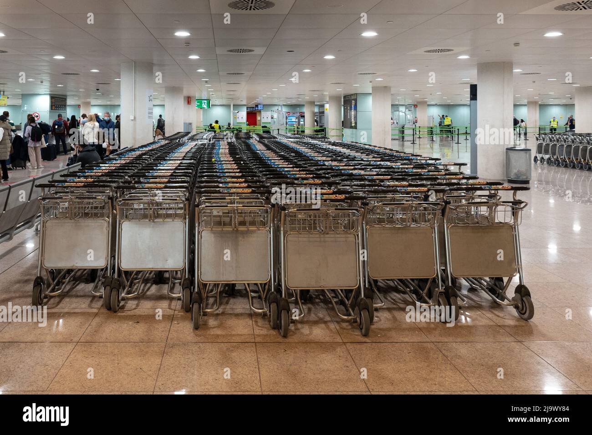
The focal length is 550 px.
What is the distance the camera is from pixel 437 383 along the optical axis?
3600 mm

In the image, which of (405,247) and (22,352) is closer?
(22,352)

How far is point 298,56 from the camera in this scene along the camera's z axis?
15.8 m

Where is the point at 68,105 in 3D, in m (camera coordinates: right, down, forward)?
(-21.90, -10.74, 52.91)

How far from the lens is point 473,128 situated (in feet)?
63.7

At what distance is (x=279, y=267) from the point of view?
5.05 meters

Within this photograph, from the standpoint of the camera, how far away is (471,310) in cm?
520

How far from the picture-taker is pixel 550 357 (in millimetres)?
4047

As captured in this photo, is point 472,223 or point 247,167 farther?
point 247,167

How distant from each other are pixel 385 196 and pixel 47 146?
23.9 metres

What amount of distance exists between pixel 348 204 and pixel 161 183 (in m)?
2.16

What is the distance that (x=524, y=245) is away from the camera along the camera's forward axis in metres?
8.23

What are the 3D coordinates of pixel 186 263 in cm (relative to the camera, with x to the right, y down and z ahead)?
(-101, 43, 507)

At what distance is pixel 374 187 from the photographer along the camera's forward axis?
603 cm

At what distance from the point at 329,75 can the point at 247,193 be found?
17.5 meters

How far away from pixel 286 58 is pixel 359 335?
517 inches

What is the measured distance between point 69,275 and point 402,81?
21807 millimetres

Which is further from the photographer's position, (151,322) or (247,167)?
(247,167)

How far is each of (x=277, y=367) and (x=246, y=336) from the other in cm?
68

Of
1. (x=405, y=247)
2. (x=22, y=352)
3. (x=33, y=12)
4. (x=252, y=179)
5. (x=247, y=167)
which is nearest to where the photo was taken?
(x=22, y=352)

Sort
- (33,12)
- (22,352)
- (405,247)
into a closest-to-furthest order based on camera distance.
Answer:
(22,352) < (405,247) < (33,12)

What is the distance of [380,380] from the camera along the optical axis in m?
3.64

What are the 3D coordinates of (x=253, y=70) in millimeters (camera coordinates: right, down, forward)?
(-1560, -5438, 20391)
